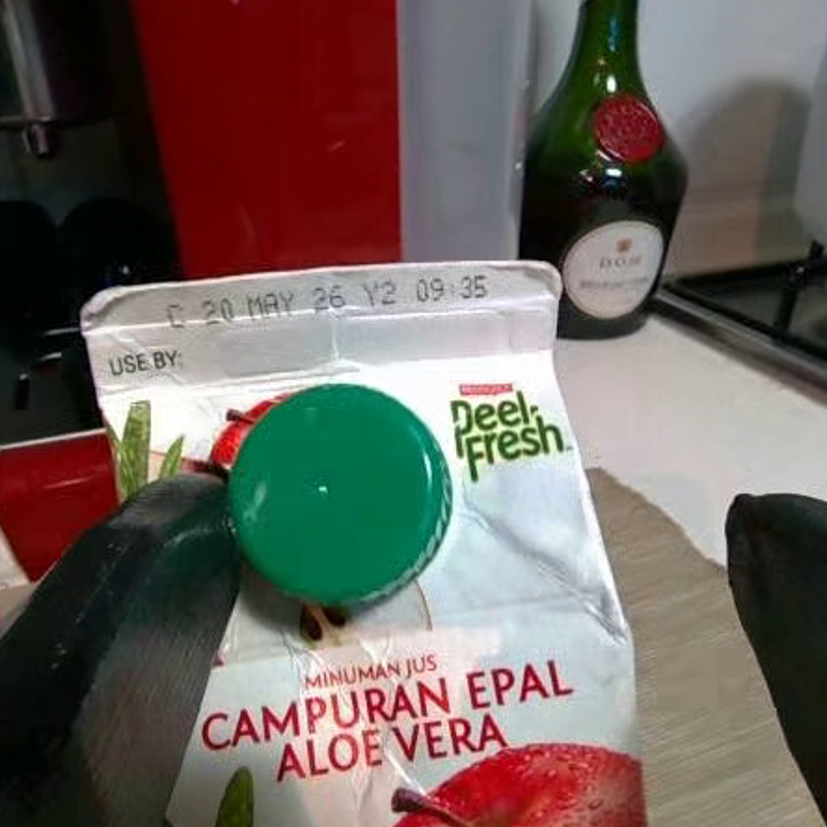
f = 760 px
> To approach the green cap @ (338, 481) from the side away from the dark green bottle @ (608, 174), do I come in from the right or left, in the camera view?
left
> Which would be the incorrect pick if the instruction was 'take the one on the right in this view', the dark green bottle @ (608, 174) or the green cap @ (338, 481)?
the green cap
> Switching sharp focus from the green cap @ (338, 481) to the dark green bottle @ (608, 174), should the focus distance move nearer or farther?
farther
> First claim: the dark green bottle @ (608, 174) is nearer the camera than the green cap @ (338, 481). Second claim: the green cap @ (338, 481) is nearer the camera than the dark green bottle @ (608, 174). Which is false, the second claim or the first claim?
the first claim
